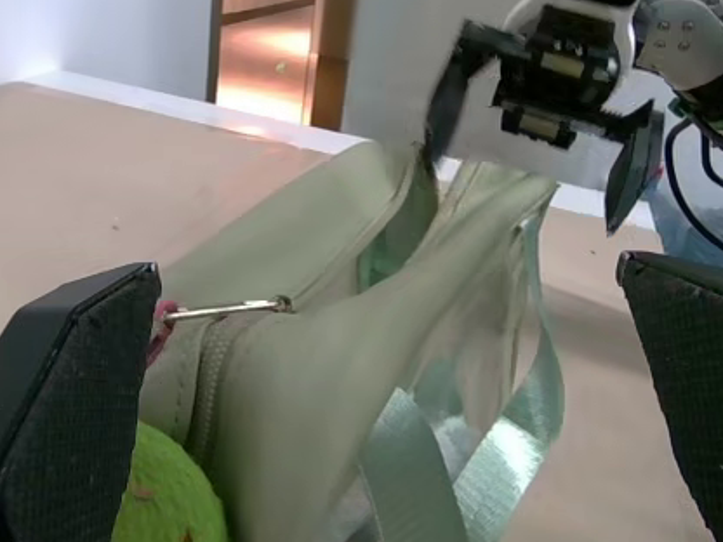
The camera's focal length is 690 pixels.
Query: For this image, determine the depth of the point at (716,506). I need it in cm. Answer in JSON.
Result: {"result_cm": 8.0}
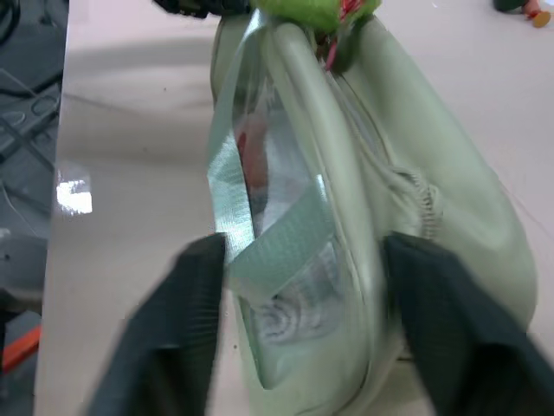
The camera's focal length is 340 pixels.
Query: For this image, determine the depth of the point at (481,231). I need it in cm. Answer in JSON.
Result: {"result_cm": 10.3}
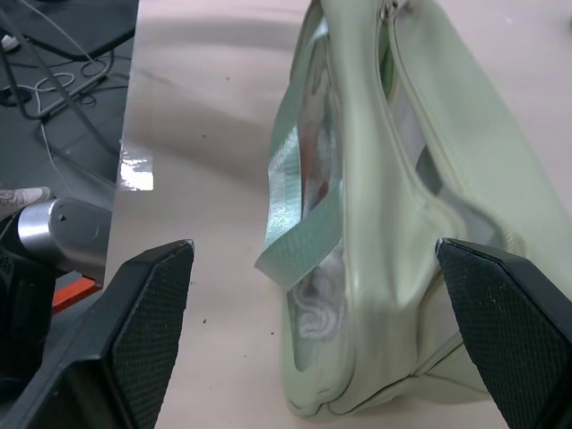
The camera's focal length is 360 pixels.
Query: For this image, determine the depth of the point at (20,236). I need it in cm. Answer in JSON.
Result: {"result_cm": 39.5}
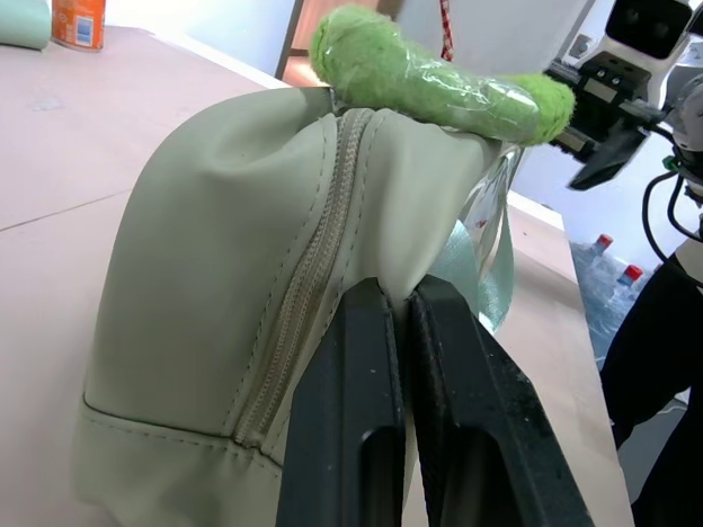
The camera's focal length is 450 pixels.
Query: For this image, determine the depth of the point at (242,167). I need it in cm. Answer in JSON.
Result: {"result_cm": 10.0}
